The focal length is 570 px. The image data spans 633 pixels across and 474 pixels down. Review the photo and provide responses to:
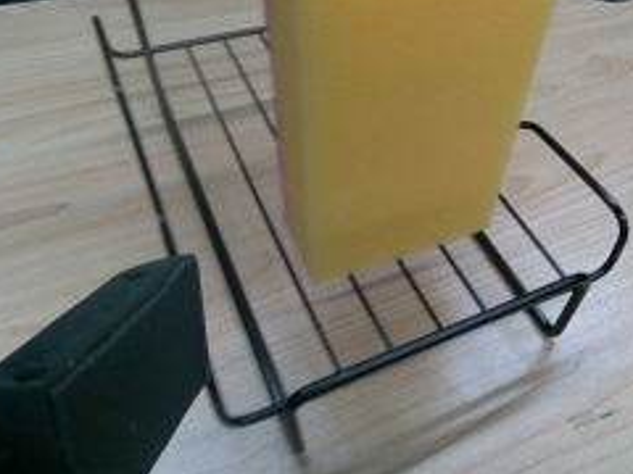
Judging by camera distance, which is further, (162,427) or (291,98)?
(291,98)

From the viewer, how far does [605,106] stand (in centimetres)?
30.4

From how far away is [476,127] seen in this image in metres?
0.159

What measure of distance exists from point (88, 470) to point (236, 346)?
153 mm

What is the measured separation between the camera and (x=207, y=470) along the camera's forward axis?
0.630 ft

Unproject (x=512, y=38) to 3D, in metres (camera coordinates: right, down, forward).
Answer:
(0.049, -0.050, 0.139)

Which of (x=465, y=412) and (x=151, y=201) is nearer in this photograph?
(x=465, y=412)

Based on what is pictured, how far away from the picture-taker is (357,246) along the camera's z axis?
187mm

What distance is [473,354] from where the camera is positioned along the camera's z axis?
21.3 centimetres

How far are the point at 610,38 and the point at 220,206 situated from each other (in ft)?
0.893

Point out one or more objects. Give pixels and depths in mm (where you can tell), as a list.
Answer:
- rack (425, 338)
- sponge (404, 90): 146 mm

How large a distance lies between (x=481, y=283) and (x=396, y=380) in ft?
0.188

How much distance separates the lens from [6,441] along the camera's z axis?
0.214 feet

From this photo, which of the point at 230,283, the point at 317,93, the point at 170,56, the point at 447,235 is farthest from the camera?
the point at 170,56

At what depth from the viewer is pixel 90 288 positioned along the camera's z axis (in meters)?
0.239

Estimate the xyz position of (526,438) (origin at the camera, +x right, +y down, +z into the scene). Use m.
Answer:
(0.073, 0.071, 0.191)

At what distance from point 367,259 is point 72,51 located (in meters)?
0.237

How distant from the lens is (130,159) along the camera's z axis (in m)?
0.284
